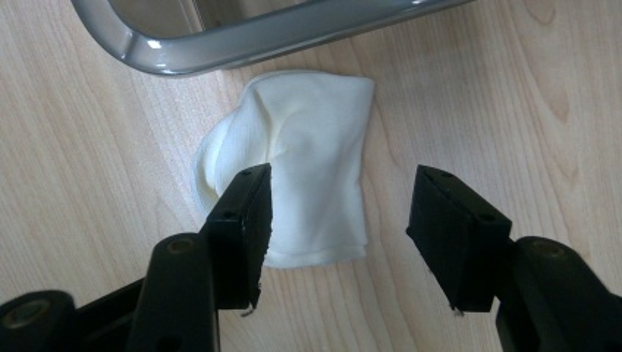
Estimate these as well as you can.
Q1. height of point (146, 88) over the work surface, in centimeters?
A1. About 0.0 centimeters

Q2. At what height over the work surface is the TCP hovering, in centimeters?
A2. About 6.0 centimeters

